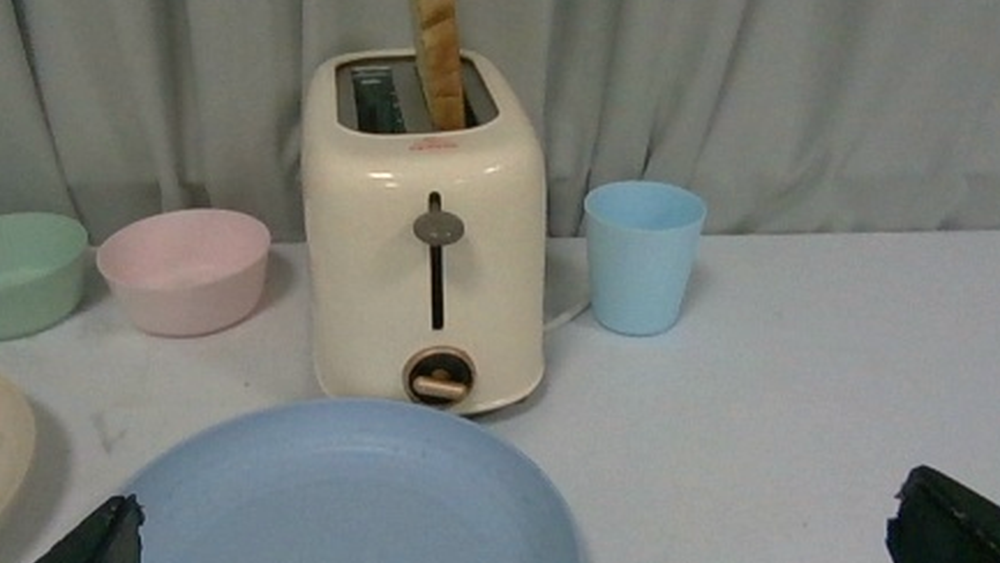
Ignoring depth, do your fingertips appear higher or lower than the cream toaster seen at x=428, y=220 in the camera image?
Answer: lower
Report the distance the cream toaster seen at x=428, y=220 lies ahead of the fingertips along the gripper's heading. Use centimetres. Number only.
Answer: 32.8
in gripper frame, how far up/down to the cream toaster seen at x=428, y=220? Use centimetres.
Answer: down by 12.2
